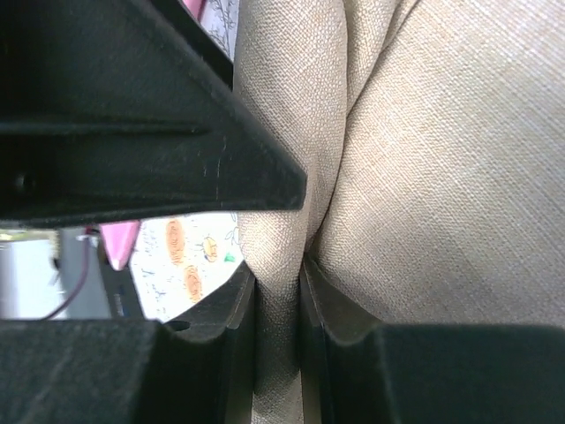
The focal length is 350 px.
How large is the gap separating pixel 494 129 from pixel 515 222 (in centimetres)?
2.5

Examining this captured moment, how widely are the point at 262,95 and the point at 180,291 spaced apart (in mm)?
196

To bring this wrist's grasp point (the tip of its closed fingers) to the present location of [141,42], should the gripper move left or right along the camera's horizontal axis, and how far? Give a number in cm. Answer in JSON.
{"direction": "left", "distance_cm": 3.0}

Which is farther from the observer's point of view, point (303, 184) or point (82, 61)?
point (303, 184)

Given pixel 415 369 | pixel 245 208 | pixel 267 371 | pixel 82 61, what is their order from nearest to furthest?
pixel 415 369 < pixel 82 61 < pixel 245 208 < pixel 267 371

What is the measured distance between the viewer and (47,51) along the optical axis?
0.076 m

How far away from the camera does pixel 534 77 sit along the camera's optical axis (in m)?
0.085

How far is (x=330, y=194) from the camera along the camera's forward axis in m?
0.131

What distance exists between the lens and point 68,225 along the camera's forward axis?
0.274 feet

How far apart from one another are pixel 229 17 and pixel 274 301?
6.16 inches

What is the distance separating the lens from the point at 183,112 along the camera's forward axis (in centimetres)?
8.5

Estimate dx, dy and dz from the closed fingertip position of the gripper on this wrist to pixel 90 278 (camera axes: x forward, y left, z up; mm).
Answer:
(380, 295, -77)

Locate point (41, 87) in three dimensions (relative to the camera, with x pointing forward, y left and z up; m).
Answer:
(0.079, 0.055, 0.029)

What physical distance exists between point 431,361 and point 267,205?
72mm

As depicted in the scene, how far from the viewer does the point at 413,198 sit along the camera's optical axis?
0.365 feet

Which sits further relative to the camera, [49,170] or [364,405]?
[49,170]

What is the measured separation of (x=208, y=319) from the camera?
7.8 centimetres

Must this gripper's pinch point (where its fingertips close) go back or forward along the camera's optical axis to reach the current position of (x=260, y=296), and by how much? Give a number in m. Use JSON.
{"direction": "back", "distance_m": 0.030}

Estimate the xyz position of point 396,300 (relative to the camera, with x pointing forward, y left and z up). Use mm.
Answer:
(117, -39, -29)

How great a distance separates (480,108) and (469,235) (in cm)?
3.6

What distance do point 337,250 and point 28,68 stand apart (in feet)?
0.351

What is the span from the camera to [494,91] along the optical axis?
9.2cm

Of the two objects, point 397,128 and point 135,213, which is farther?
point 397,128

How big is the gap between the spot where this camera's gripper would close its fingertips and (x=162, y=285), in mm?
177

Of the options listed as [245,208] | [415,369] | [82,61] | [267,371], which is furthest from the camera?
[267,371]

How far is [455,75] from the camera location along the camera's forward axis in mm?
100

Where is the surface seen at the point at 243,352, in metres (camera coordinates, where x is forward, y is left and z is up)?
(0.081, 0.009, -0.032)
